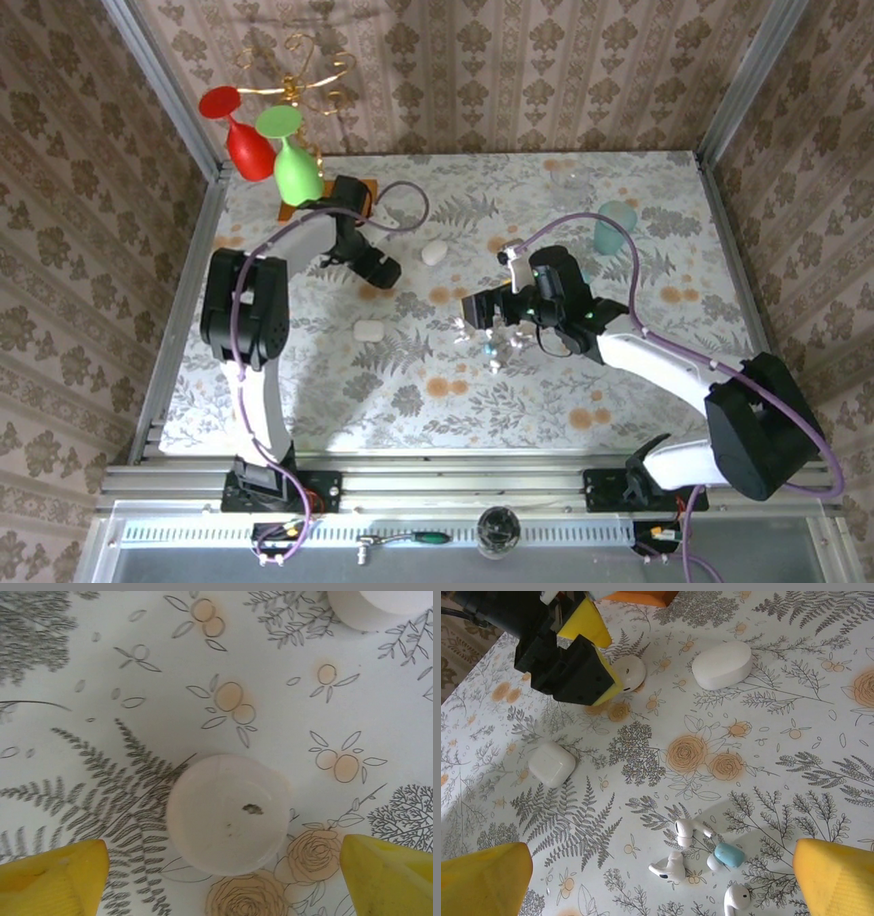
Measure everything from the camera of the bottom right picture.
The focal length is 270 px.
Operator check: the light-blue charging case at 731,854 left or right of TCP?
Right
How far from the camera would you say the light-blue charging case at 731,854 is? Measure in millimeters.
194mm
